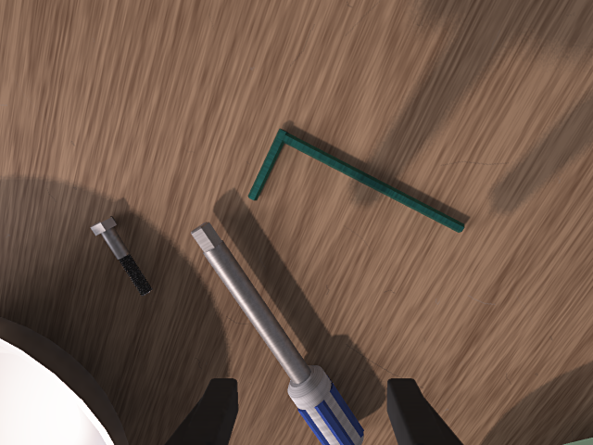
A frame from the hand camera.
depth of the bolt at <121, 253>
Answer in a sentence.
The range from the camera to the bolt at <121, 253> is 16.5 centimeters.
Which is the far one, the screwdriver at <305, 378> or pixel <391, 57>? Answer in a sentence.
Of the screwdriver at <305, 378> and pixel <391, 57>, the one sitting further away is the screwdriver at <305, 378>.
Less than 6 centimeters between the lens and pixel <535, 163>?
nope
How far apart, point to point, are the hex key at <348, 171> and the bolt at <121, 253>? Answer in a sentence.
The Euclidean distance from the hex key at <348, 171> to the bolt at <121, 253> measures 10.4 centimeters.
